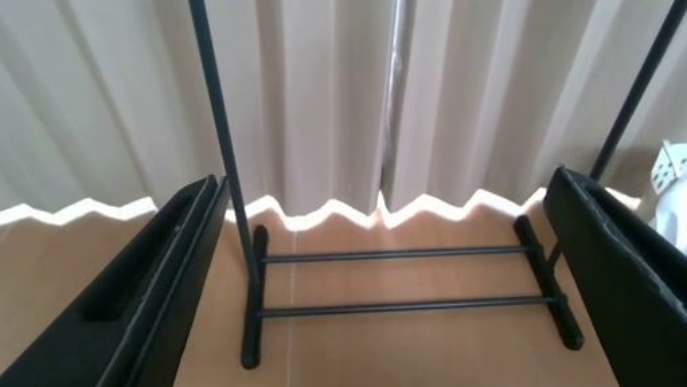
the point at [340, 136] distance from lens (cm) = 117.1
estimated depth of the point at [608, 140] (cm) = 85.3
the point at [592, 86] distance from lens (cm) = 111.7
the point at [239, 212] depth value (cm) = 93.1
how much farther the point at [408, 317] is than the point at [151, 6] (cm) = 15.8
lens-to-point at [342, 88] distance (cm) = 107.8
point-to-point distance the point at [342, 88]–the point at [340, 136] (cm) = 14.1
